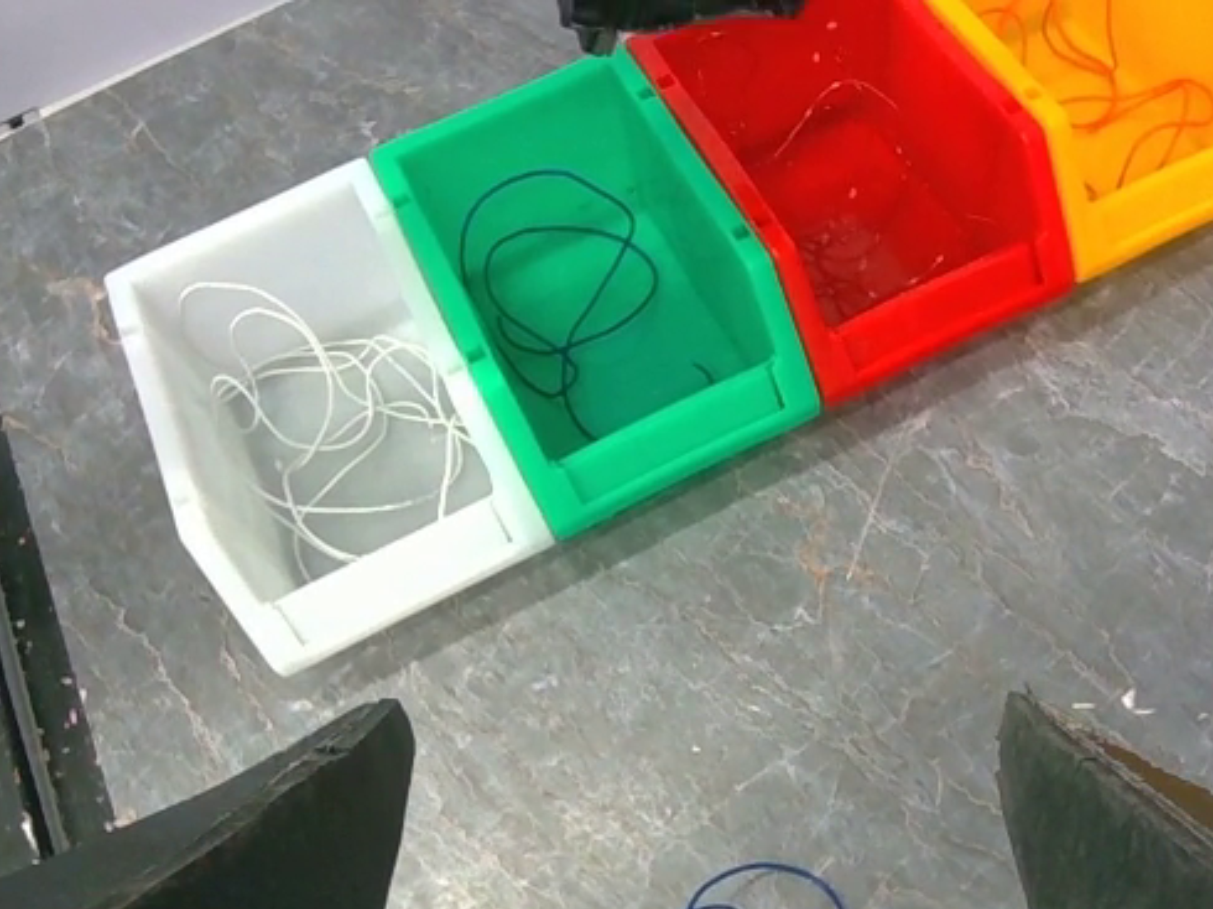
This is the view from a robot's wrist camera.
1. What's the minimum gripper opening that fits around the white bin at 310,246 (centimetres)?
About 11.9 cm.
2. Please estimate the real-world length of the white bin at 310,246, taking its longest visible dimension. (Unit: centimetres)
About 18.5 cm.
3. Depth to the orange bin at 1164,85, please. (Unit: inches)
About 19.6 in.
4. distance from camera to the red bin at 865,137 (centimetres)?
About 52.5 cm.
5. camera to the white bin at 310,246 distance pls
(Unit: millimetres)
About 461 mm.
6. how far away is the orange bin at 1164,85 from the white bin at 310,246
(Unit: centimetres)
About 39.7 cm.
